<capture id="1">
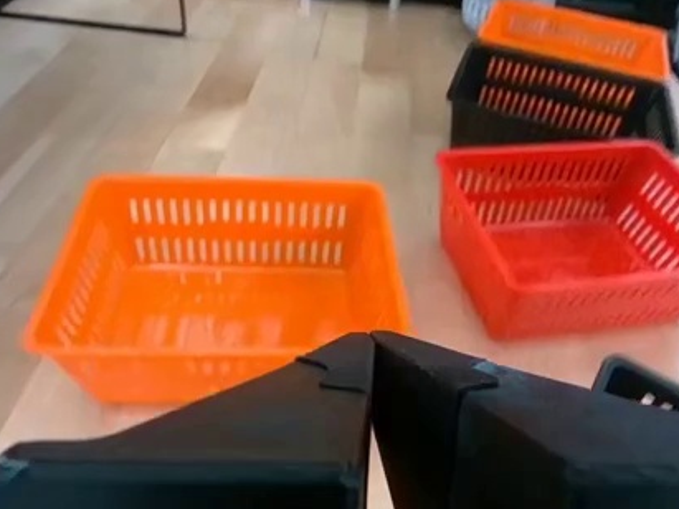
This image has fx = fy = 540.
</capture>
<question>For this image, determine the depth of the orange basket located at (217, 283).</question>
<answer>29.7cm.</answer>
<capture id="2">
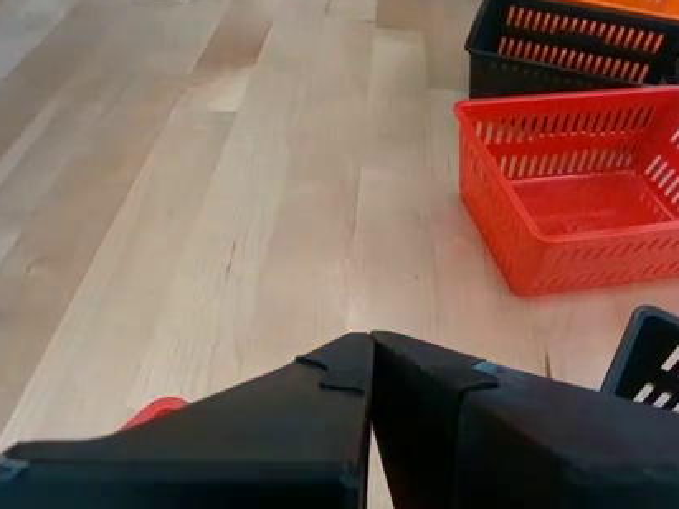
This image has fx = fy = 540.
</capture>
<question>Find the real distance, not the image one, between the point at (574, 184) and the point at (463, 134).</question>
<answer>9.4cm.</answer>
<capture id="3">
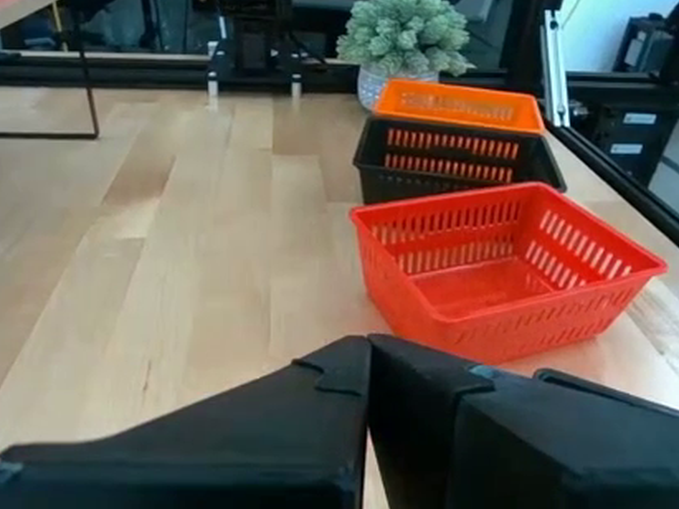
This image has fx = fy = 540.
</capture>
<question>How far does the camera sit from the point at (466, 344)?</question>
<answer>27.5cm.</answer>
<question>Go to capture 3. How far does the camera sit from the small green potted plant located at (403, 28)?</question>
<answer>56.3cm.</answer>
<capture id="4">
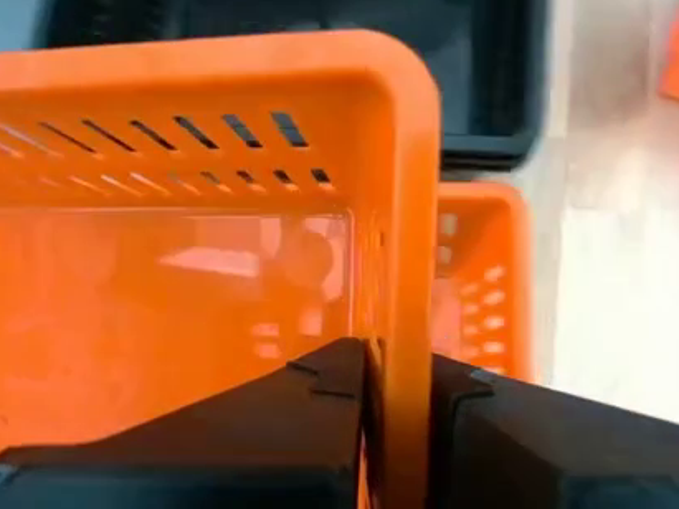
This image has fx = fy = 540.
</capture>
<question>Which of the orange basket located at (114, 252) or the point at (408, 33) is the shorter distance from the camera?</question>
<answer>The orange basket located at (114, 252).</answer>
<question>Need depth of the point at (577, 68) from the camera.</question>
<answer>41.4cm.</answer>
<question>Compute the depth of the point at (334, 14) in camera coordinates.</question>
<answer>42.0cm.</answer>
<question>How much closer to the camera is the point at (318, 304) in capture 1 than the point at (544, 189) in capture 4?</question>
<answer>10.0cm.</answer>
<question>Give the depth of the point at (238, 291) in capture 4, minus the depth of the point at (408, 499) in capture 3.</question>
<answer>8.9cm.</answer>
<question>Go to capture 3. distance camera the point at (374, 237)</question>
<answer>31.6cm.</answer>
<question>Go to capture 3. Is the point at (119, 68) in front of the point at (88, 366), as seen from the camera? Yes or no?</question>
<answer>No.</answer>
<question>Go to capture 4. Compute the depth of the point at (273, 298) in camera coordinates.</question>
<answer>16.7cm.</answer>
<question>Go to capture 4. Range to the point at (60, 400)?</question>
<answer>17.5cm.</answer>
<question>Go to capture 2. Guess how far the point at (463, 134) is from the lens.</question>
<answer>30.3cm.</answer>
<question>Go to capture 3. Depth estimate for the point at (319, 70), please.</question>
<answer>68.8cm.</answer>
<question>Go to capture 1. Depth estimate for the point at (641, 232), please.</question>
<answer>34.8cm.</answer>
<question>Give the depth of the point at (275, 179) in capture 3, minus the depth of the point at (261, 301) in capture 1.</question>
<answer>18.7cm.</answer>
